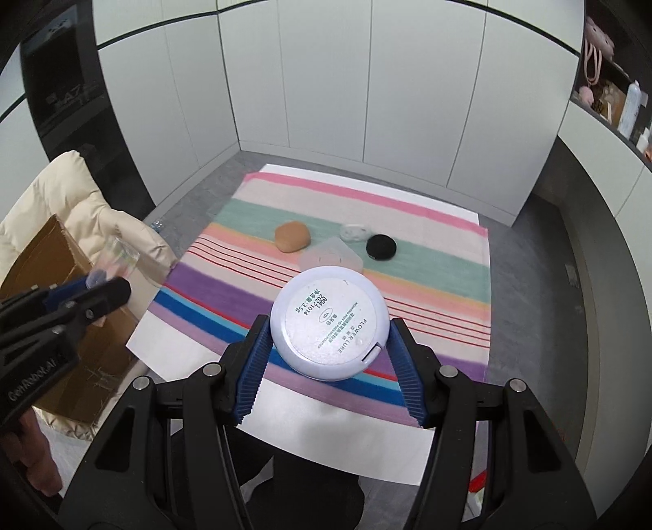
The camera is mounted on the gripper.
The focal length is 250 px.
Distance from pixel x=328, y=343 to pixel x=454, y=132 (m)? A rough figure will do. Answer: They're about 1.19 m apart.
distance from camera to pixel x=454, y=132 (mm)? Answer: Close to 943 mm.
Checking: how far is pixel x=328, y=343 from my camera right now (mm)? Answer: It's roughly 106 mm from the lens.
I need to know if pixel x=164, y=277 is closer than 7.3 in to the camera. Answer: No
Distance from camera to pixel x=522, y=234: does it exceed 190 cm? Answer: No
